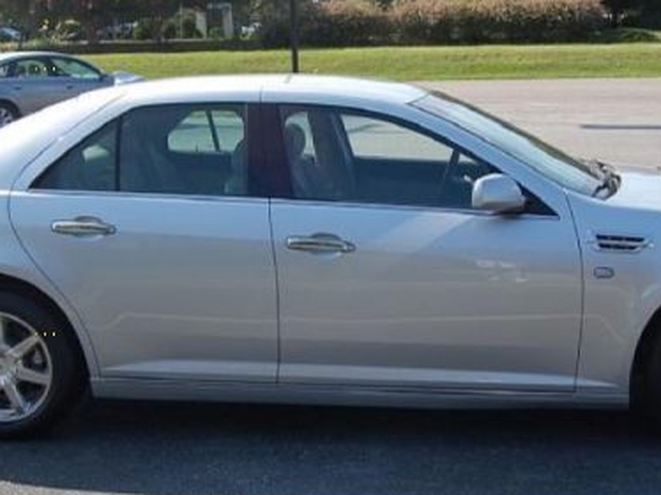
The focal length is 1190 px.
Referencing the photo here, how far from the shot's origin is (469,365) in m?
4.89

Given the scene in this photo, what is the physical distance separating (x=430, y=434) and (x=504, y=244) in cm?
98

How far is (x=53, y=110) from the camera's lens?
18.3ft

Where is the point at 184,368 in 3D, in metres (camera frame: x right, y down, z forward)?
(-0.61, 0.51, 5.08)

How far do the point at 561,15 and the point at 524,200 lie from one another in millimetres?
46709

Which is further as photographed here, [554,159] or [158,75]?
[158,75]

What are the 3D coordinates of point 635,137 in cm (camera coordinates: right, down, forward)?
(454, -165, 1757)

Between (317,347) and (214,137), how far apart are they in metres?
1.01

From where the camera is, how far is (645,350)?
16.0ft

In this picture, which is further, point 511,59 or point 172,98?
point 511,59

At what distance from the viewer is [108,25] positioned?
5759 centimetres

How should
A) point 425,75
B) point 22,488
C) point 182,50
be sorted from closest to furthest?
point 22,488
point 425,75
point 182,50

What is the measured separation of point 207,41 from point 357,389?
48.7 meters

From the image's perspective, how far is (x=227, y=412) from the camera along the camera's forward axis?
5.63 m

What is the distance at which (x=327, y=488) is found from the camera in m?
4.67

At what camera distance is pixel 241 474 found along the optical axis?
485cm

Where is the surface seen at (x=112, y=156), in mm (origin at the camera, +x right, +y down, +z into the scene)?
(-941, -394, 5208)

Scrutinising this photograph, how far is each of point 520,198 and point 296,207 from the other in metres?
0.93

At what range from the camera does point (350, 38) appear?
4905cm

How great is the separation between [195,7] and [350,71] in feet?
87.0

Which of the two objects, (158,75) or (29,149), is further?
(158,75)

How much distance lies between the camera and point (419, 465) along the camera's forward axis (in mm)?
4866

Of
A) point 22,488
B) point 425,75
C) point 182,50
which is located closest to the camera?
point 22,488
